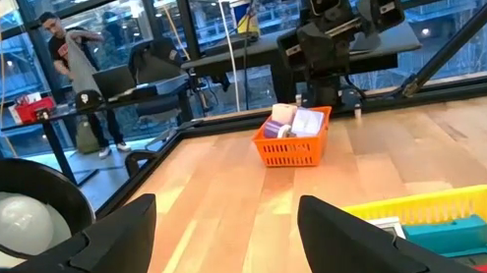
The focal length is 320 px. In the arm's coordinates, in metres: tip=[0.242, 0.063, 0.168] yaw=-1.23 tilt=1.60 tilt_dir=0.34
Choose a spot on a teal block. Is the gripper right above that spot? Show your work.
Teal block: at (450, 237)
Where the gripper would land: below the image
Offset right in the image: about 0.180 m
Offset up in the image: about 0.140 m
Image right, in the arm's axes = (cos(yaw), sin(yaw)) = (cos(-1.23), sin(-1.23)) = (0.334, -0.942)
Image up, in the arm's axes = (-sin(yaw), cos(yaw)) = (0.942, 0.334)
Move = offset right * image right + offset up * image up = 0.180 * (0.334, -0.942) + 0.140 * (0.942, 0.334) = (0.192, -0.123) m
Goal = tip + move = (0.242, 0.063) + (0.192, -0.123) = (0.434, -0.060) m
Distance to move = sqrt(0.192^2 + (-0.123)^2) = 0.228 m
Lined up (within 0.02 m)? 0.228 >= 0.02, so no
